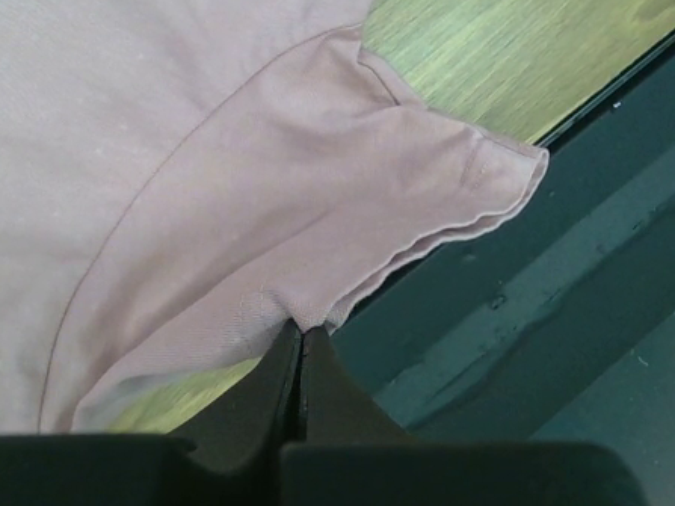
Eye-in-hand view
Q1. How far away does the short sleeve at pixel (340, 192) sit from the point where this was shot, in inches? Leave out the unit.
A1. 9.4

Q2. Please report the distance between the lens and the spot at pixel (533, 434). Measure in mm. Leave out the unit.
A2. 319

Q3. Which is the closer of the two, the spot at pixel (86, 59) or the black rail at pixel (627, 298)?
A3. spot at pixel (86, 59)

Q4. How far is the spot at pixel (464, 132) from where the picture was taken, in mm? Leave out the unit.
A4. 227

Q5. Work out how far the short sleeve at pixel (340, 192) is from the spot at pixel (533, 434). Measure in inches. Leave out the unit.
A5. 7.1

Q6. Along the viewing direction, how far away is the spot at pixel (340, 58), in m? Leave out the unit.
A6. 0.235

